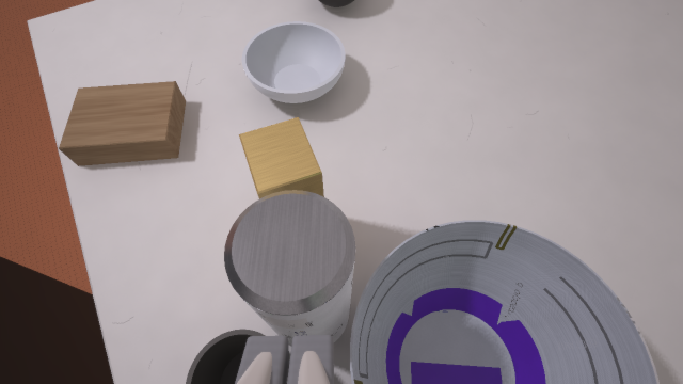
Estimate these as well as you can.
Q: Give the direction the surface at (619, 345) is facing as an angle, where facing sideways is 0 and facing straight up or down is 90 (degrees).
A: Roughly 16°
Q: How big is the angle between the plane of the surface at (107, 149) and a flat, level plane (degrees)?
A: Roughly 88°
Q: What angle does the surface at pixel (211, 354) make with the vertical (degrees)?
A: Roughly 2°
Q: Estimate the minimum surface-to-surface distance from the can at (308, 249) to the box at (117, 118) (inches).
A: Roughly 6.0 inches
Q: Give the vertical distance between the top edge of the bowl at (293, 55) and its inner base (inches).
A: Roughly 1.2 inches
